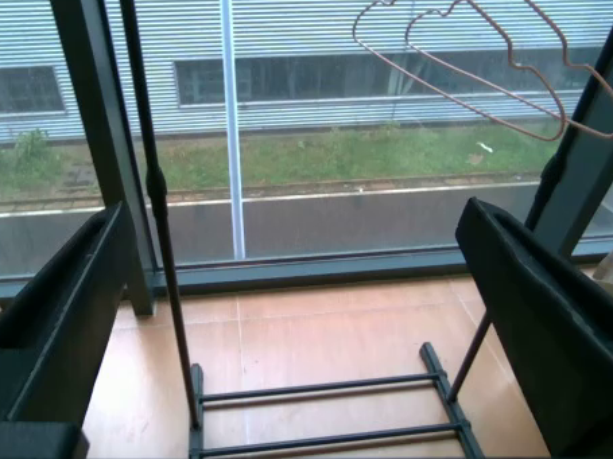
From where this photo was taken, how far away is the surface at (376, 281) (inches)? 64 inches.
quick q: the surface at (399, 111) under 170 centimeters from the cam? Yes.
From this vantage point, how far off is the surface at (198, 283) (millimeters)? 1517 millimeters.
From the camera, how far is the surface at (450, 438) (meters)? 1.22 meters.
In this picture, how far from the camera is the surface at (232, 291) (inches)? 61 inches.
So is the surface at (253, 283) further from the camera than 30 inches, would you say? Yes.
